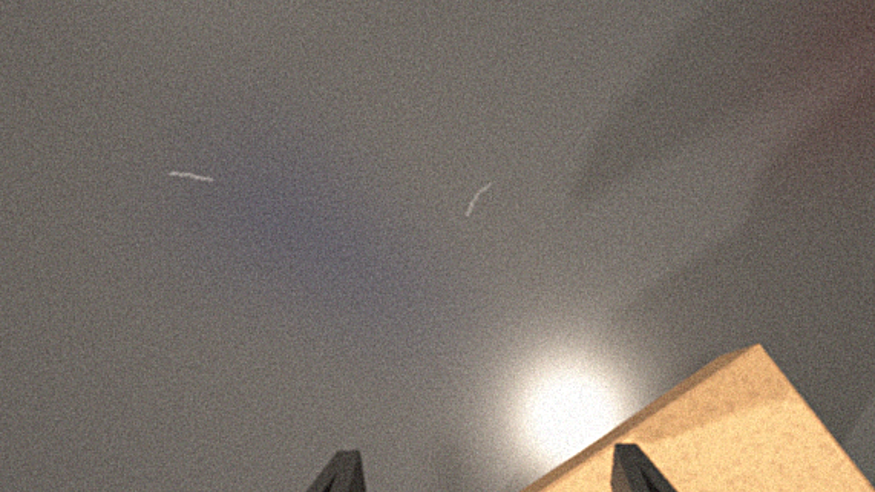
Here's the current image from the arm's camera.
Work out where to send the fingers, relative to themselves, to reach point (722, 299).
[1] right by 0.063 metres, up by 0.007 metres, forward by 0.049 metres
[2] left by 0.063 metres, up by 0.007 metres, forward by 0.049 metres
[1]
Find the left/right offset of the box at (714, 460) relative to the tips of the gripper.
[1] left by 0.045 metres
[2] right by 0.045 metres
[2]
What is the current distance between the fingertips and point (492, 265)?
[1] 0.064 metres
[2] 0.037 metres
[1]
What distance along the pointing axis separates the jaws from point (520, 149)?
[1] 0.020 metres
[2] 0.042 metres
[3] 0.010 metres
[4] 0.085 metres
[4]
